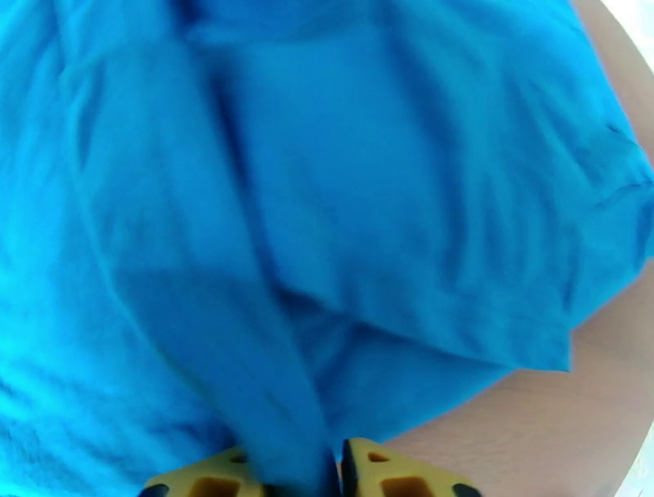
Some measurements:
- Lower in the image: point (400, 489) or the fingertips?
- Point (400, 489)
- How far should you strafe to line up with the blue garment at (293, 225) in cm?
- Left 0.9 centimeters
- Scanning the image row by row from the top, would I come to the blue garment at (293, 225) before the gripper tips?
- Yes
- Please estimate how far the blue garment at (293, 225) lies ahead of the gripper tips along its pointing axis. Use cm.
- 2.9 centimeters
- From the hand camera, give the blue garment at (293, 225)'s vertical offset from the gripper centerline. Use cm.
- Up 5.4 centimeters
